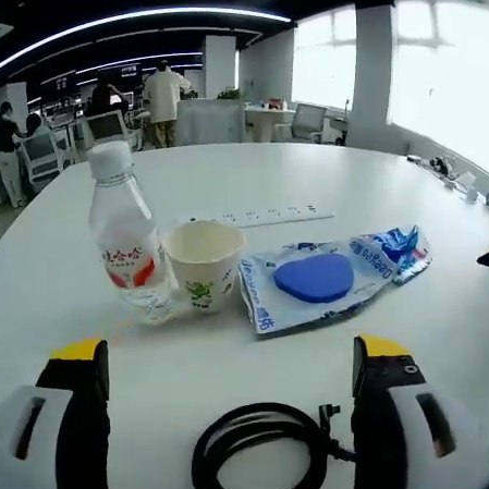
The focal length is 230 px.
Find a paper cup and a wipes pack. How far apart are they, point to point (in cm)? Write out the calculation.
Paper cup: pixel (205, 264), depth ≈ 18.5 cm
Wipes pack: pixel (314, 282), depth ≈ 25.6 cm
Difference across the image ≈ 12.3 cm
Depth difference = 25.6 − 18.5 = 7.1 cm
Total distance = √(difference across the image² + depth difference²) = √(12.3² + 7.1²) = 14.2 cm
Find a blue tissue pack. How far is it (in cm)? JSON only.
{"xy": [398, 245], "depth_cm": 29.2}
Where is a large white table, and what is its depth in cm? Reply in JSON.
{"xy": [234, 167], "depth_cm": 61.9}
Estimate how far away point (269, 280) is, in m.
0.27
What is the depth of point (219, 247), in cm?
22.9
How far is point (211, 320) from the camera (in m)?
0.23
